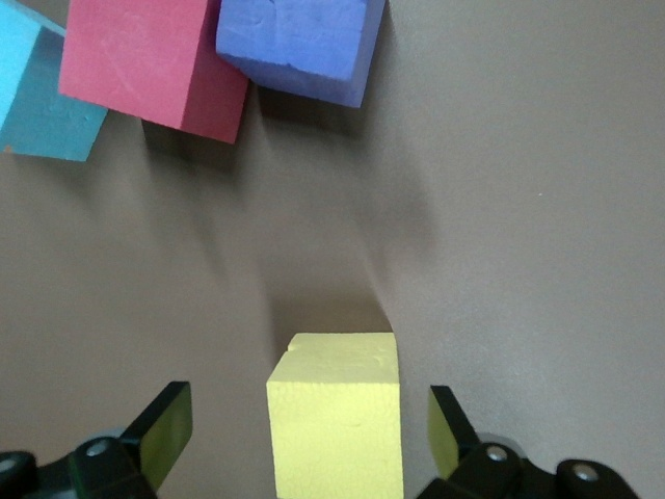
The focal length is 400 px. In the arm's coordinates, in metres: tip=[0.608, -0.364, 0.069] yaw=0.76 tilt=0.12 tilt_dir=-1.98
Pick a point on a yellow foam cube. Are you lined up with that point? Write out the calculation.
Yellow foam cube: pixel (334, 385)
Going straight down, the gripper lands at: (313, 396)
Offset right in the picture ≈ 0.009 m
Offset up in the picture ≈ 0.005 m
Picture right, in the arm's axes = (cos(yaw), sin(yaw)) = (cos(0.76), sin(0.76)) = (0.725, 0.689)
Picture up, in the arm's axes = (-sin(yaw), cos(yaw)) = (-0.689, 0.725)
Move = offset right * picture right + offset up * picture up = 0.009 * (0.725, 0.689) + 0.005 * (-0.689, 0.725) = (0.003, 0.010) m
Goal = tip + move = (0.608, -0.364) + (0.003, 0.010) = (0.611, -0.354) m
Distance to move = sqrt(0.003^2 + 0.010^2) = 0.010 m
Lined up (within 0.02 m)? 0.010 < 0.02, so yes
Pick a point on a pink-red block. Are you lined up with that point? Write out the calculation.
Pink-red block: pixel (139, 57)
Going straight down, the gripper lands at: (313, 396)
Offset right in the picture ≈ -0.070 m
Offset up in the picture ≈ 0.144 m
Picture right, in the arm's axes = (cos(yaw), sin(yaw)) = (cos(0.76), sin(0.76)) = (0.725, 0.689)
Picture up, in the arm's axes = (-sin(yaw), cos(yaw)) = (-0.689, 0.725)
Move = offset right * picture right + offset up * picture up = -0.070 * (0.725, 0.689) + 0.144 * (-0.689, 0.725) = (-0.150, 0.056) m
Goal = tip + move = (0.608, -0.364) + (-0.150, 0.056) = (0.458, -0.308) m
Distance to move = sqrt((-0.150)^2 + 0.056^2) = 0.160 m
Lined up (within 0.02 m)? 0.160 >= 0.02, so no
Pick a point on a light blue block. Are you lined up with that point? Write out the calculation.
Light blue block: pixel (47, 124)
Going straight down, the gripper lands at: (313, 396)
Offset right in the picture ≈ -0.138 m
Offset up in the picture ≈ 0.125 m
Picture right, in the arm's axes = (cos(yaw), sin(yaw)) = (cos(0.76), sin(0.76)) = (0.725, 0.689)
Picture up, in the arm's axes = (-sin(yaw), cos(yaw)) = (-0.689, 0.725)
Move = offset right * picture right + offset up * picture up = -0.138 * (0.725, 0.689) + 0.125 * (-0.689, 0.725) = (-0.186, -0.004) m
Goal = tip + move = (0.608, -0.364) + (-0.186, -0.004) = (0.422, -0.368) m
Distance to move = sqrt((-0.186)^2 + (-0.004)^2) = 0.186 m
Lined up (within 0.02 m)? 0.186 >= 0.02, so no
